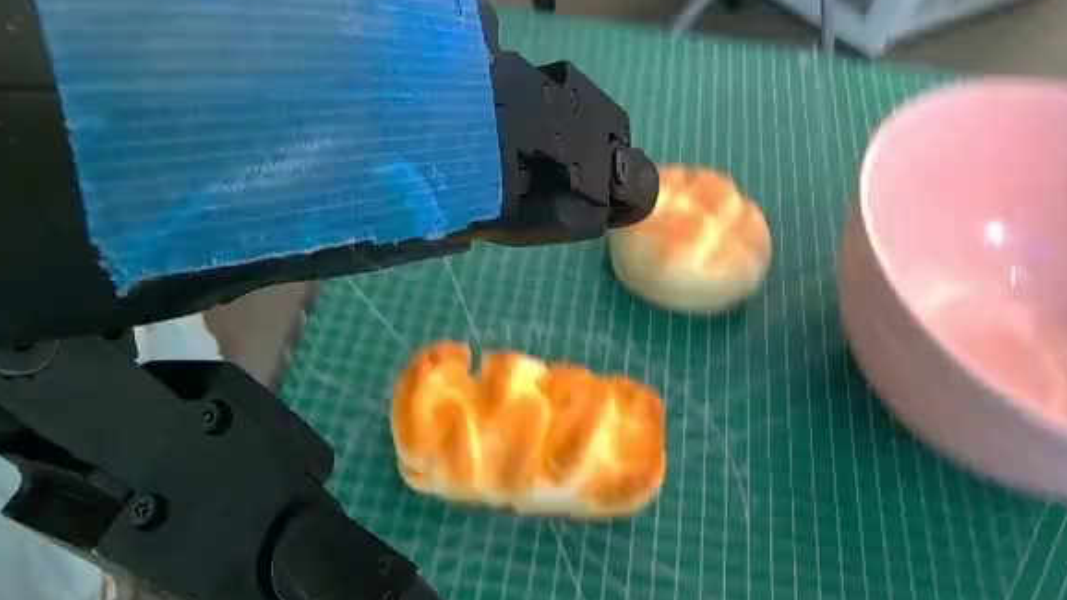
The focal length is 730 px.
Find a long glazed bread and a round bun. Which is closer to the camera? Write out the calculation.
Long glazed bread: at (528, 431), depth ≈ 27.1 cm
Round bun: at (691, 240), depth ≈ 32.7 cm
Depths: 27.1 < 32.7
Answer: long glazed bread
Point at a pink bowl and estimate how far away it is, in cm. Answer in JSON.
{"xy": [992, 294], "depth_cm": 34.2}
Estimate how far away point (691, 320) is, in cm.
35.5
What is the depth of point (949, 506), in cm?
30.7
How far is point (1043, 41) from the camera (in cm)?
148.9
